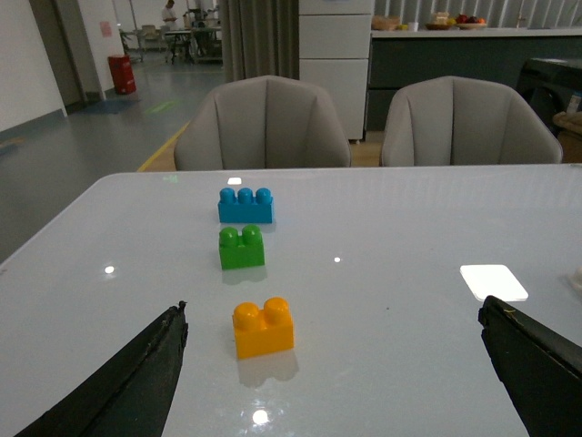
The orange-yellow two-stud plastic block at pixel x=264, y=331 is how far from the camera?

383 mm

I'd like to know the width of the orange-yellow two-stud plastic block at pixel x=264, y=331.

61 mm

